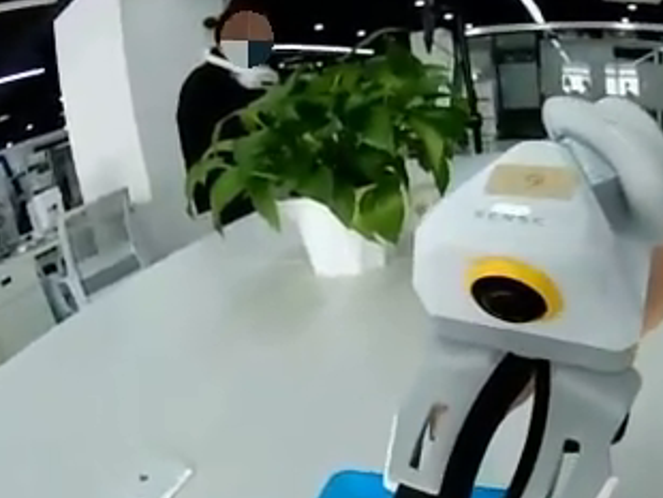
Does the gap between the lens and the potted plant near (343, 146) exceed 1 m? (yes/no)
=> no
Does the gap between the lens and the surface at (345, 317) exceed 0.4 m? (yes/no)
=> yes
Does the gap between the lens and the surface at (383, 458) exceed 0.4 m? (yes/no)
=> no
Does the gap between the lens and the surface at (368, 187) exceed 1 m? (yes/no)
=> no
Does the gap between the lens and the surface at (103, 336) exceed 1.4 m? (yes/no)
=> no
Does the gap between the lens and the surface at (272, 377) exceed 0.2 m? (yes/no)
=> yes
